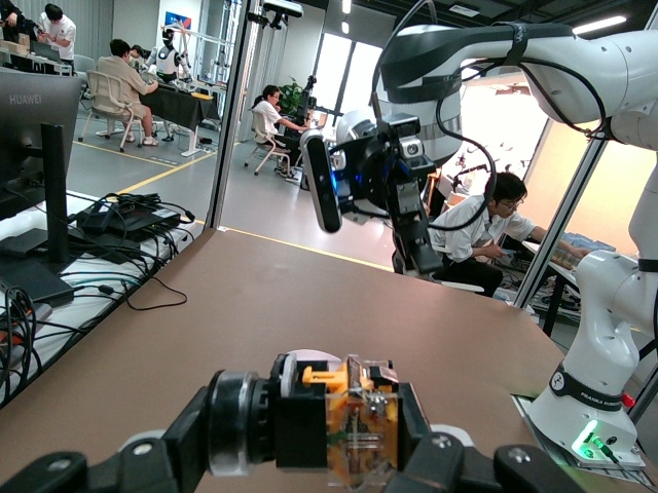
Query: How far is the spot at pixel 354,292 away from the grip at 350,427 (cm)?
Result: 114.4 cm
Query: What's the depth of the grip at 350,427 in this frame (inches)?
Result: 5.3 in
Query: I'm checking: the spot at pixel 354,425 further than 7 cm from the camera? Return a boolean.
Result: True
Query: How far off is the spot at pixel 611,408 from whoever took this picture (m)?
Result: 0.780 m
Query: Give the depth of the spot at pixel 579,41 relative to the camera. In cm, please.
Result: 48.1 cm
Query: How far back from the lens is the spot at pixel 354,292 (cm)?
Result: 127.4 cm
